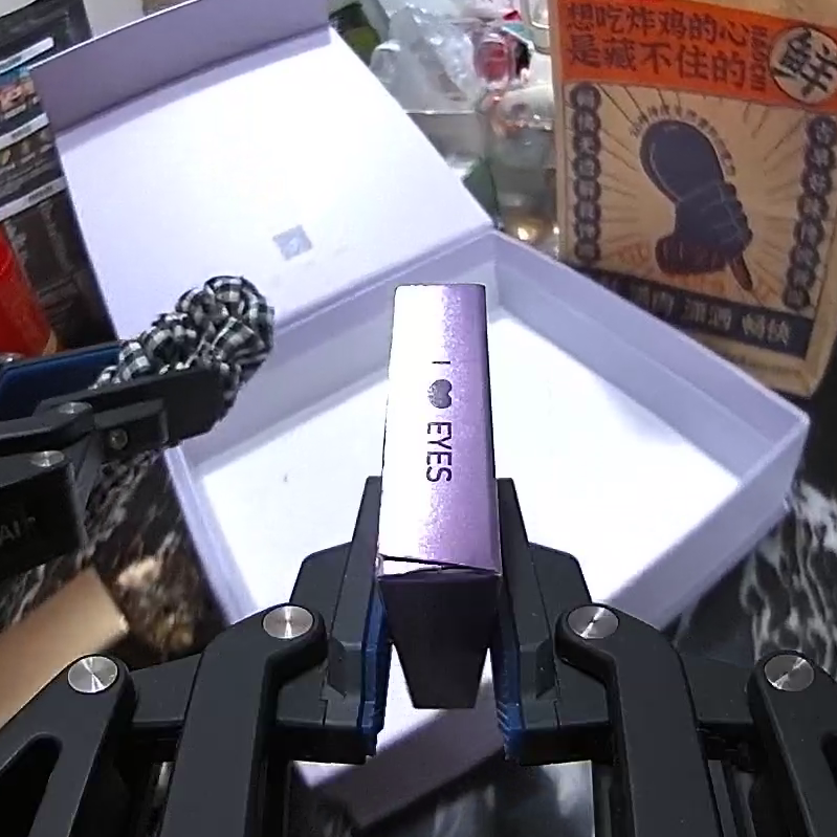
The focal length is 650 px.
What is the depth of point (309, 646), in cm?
7.2
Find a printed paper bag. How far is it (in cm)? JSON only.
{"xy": [717, 62], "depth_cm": 24.2}
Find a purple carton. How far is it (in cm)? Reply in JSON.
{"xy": [438, 529], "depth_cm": 7.7}
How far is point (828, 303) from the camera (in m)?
0.27
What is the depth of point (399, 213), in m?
0.38
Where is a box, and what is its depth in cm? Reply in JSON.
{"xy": [222, 137], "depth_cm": 39.0}
